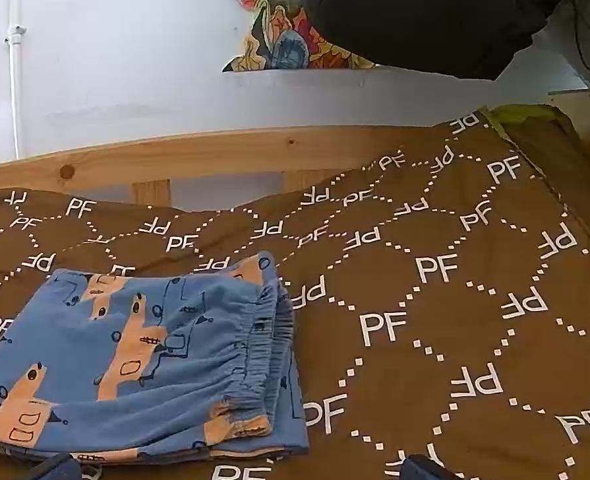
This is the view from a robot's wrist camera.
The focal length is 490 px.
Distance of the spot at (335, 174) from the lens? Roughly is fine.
61 centimetres
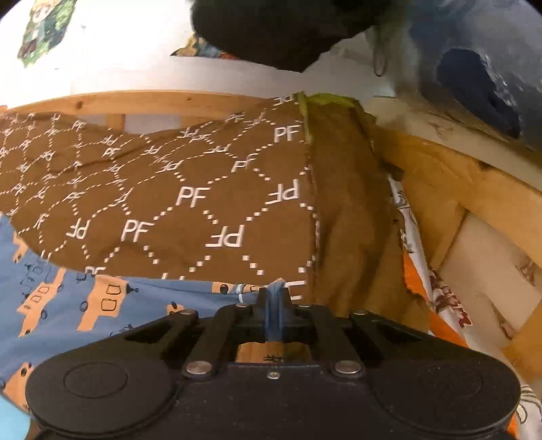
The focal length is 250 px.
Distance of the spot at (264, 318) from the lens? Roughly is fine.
10 centimetres
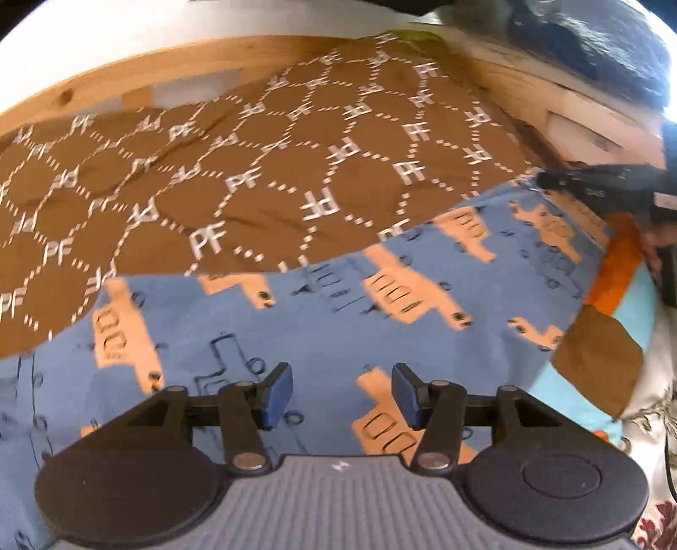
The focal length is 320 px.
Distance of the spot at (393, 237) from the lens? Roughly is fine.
25 centimetres
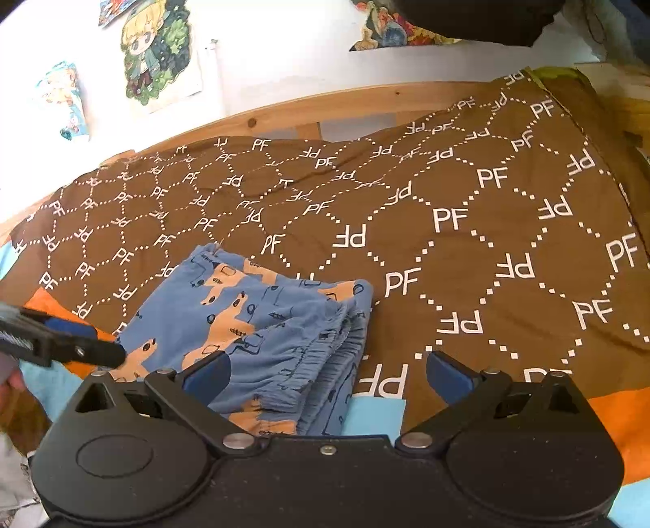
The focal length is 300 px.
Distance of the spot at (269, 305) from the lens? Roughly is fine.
23 centimetres
